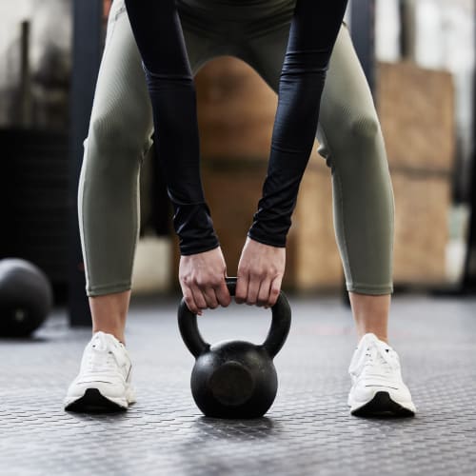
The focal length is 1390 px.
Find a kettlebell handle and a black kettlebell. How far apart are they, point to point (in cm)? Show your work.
Kettlebell handle: pixel (269, 341), depth ~ 233.9 cm
Black kettlebell: pixel (235, 366), depth ~ 227.2 cm
Difference in the image plane ~ 6.8 cm
Depth difference = 233.9 - 227.2 = 6.7 cm
Distance = sqrt(difference in the image plane**2 + depth difference**2) = sqrt(6.8**2 + 6.7**2) = 9.5 cm
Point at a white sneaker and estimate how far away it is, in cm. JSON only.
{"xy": [378, 381], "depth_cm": 236.6}
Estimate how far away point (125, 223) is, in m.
2.472
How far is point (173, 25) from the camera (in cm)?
222.7
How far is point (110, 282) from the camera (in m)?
2.462
